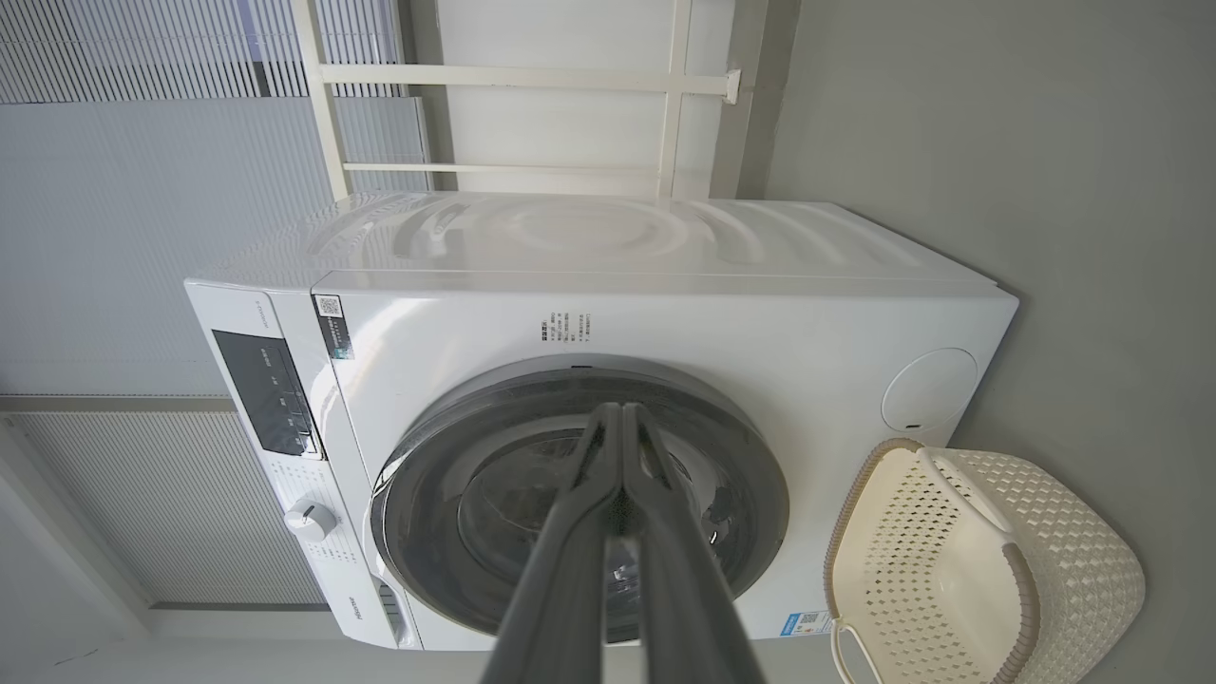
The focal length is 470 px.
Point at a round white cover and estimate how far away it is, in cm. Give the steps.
Location: (928, 389)
Edges: (889, 425), (973, 358)
Size in pixels = √((973 − 889)² + (425 − 358)²) = 107 px
Physical size ≈ 9.9 cm
Depth = focal length × physical size ÷ size in pixels = 470 × 9.9 ÷ 107 = 43.5 cm
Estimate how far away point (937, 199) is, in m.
0.521
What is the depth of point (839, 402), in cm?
45.6
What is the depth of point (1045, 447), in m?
0.396
